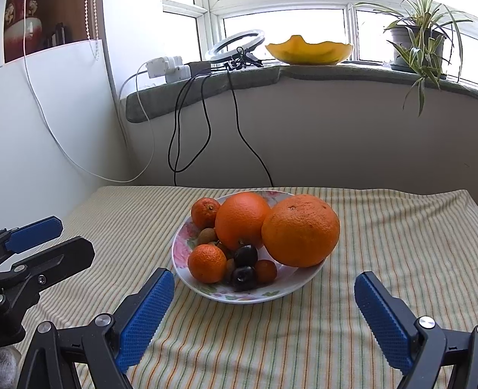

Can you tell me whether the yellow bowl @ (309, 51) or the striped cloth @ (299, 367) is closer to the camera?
striped cloth
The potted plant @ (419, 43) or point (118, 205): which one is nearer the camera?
potted plant @ (419, 43)
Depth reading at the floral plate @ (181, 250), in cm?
26.0
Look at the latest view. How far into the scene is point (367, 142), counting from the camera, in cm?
43.1
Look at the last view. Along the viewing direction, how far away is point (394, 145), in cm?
41.2
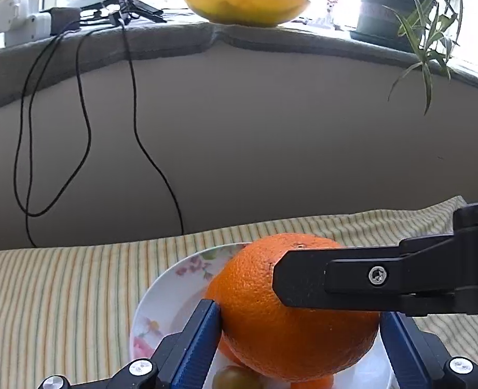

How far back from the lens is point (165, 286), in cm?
22.9
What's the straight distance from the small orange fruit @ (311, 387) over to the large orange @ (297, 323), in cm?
10.8
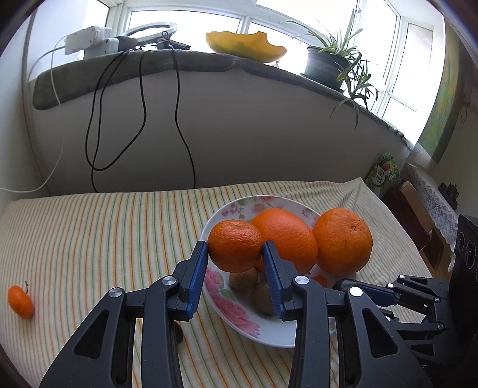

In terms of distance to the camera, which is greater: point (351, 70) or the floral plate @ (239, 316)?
point (351, 70)
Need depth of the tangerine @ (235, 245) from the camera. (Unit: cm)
11.2
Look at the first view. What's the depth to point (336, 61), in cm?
41.8
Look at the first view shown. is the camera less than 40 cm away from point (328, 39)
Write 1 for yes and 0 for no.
0
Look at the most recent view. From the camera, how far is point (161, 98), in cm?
27.7
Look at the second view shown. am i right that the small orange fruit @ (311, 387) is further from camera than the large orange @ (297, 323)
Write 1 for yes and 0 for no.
1
